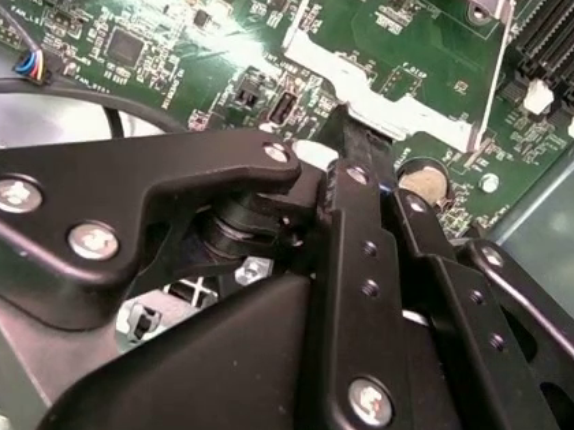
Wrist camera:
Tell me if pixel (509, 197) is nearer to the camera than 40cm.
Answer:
yes
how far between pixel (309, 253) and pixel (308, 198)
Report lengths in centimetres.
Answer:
approx. 1.8cm
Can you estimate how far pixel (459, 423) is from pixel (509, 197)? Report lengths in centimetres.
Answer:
approx. 16.0cm
